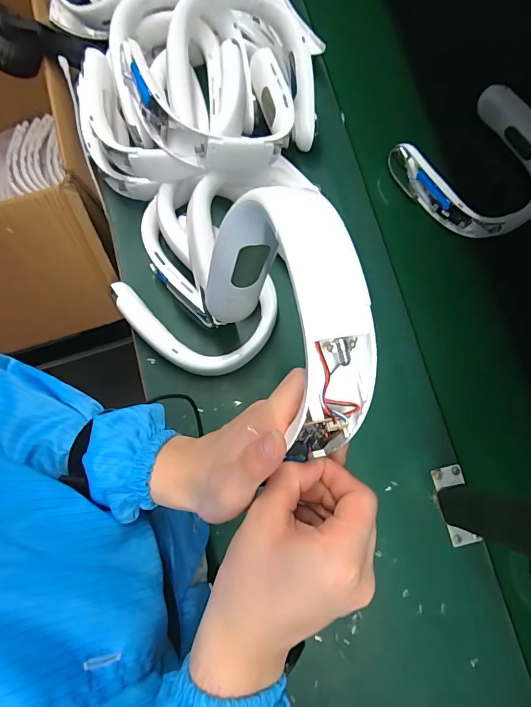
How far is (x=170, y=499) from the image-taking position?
258 mm

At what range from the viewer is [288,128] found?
521mm

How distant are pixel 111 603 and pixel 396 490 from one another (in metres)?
0.40

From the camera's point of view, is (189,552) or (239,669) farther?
(189,552)

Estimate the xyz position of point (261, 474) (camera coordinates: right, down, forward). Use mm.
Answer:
(-2, 64, 208)

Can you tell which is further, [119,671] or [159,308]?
[159,308]

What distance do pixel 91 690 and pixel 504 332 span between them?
0.82 m

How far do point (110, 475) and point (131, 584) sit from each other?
0.07 meters

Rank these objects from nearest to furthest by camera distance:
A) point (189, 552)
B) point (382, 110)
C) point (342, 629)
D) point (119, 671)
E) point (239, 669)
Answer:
point (239, 669) → point (119, 671) → point (189, 552) → point (342, 629) → point (382, 110)

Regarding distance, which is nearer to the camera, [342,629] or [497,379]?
[342,629]

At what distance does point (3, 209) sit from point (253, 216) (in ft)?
1.50

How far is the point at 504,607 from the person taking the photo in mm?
487

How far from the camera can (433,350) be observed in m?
0.83

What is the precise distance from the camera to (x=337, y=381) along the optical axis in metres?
0.23

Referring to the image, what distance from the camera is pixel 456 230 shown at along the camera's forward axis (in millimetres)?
626

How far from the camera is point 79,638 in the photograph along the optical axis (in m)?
0.20

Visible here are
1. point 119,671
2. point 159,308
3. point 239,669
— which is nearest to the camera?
point 239,669

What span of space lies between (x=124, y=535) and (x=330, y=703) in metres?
0.41

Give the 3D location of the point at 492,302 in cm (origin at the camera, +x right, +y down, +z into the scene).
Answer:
(43.0, -9.4, 76.8)

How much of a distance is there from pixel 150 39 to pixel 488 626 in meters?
0.96

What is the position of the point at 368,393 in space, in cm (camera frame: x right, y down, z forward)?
(5.9, 2.4, 22.9)

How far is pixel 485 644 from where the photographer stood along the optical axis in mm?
476

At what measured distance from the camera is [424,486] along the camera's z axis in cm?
52.7
